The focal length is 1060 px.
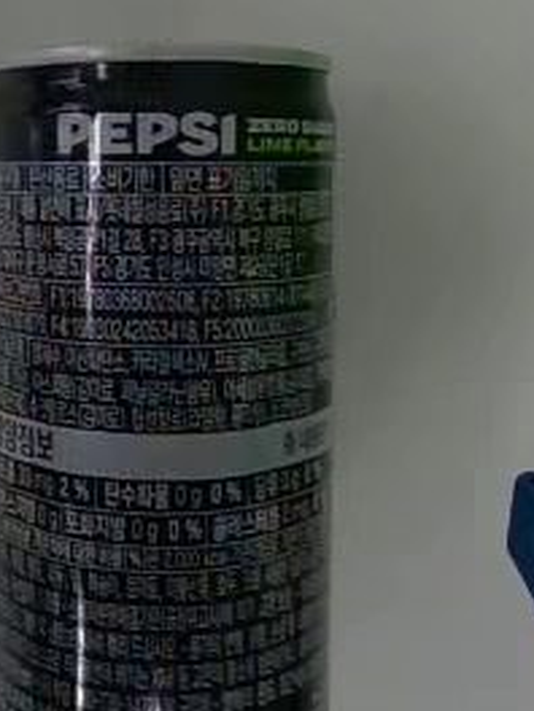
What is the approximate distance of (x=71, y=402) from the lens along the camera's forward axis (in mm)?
141

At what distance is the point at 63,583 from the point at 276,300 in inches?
1.88

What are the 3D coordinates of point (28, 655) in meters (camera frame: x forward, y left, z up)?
(0.151, 0.034, -0.042)

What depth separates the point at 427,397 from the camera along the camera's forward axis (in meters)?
0.20

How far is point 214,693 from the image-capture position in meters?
0.15

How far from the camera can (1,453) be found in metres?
0.15

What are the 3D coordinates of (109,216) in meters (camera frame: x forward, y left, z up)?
(0.135, 0.020, 0.018)

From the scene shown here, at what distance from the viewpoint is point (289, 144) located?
0.14 metres

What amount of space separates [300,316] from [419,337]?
0.199 feet

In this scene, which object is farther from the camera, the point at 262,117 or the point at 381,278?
the point at 381,278

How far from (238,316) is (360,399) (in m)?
0.07

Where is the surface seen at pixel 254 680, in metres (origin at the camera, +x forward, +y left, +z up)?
(0.150, 0.002, -0.043)

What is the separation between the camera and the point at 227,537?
0.474 ft

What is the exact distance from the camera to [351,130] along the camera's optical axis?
197 millimetres

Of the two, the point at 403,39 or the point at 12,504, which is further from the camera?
the point at 403,39

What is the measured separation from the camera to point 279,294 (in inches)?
5.66

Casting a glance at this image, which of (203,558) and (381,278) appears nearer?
(203,558)

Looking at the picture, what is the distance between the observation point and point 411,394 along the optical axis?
20.4cm

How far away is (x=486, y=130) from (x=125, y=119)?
0.307 ft

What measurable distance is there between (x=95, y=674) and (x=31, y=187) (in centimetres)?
6.6
